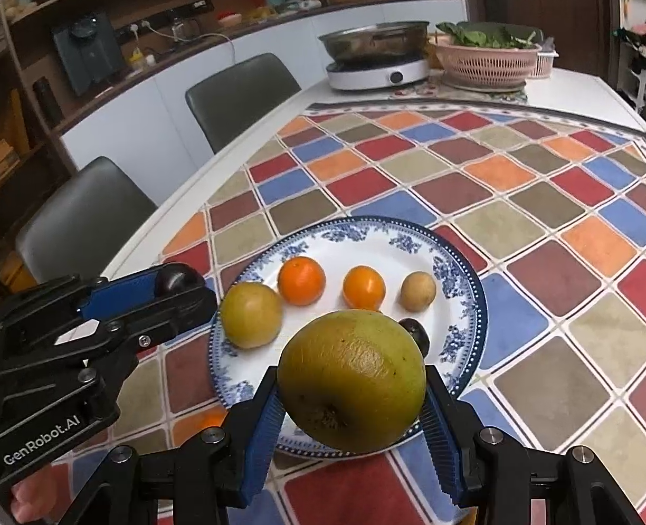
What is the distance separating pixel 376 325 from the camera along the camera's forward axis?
0.10 metres

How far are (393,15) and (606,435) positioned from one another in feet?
6.37

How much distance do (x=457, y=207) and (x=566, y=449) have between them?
0.810 feet

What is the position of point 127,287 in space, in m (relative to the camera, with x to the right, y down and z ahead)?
(-0.097, 0.011, 0.139)

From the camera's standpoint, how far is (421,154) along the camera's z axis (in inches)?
15.83

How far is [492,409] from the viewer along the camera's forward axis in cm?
16.9

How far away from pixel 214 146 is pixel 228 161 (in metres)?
0.27

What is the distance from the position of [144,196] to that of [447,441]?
2.992ft

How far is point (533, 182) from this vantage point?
0.31 meters

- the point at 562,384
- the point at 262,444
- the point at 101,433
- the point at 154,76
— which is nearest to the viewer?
the point at 262,444

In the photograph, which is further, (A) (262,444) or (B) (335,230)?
(B) (335,230)

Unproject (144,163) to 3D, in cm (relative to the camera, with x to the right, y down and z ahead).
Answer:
(-59.8, -33.5, 93.4)

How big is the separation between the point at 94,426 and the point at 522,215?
1.160 ft

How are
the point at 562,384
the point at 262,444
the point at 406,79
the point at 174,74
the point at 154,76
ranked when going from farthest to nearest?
1. the point at 174,74
2. the point at 154,76
3. the point at 406,79
4. the point at 562,384
5. the point at 262,444

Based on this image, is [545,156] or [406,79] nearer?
[545,156]

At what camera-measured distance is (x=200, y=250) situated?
376 mm

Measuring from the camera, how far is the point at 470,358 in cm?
18.4

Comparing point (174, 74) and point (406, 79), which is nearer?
point (406, 79)

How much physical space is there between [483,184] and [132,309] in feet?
1.14

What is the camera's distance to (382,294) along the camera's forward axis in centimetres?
23.3

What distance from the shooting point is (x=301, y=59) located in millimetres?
1526

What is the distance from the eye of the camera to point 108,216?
71.3cm

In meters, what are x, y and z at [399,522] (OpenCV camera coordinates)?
(0.040, 0.146, 0.137)
